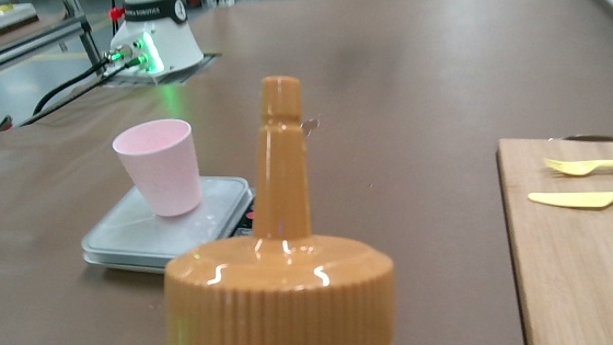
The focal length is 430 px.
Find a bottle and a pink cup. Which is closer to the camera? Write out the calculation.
Bottle: pixel (280, 312), depth ≈ 8.0 cm
Pink cup: pixel (169, 157), depth ≈ 40.2 cm
Compare the depths: 8.0 < 40.2
Answer: bottle
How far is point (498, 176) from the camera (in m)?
0.51
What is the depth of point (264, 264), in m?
0.09
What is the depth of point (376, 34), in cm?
103.0
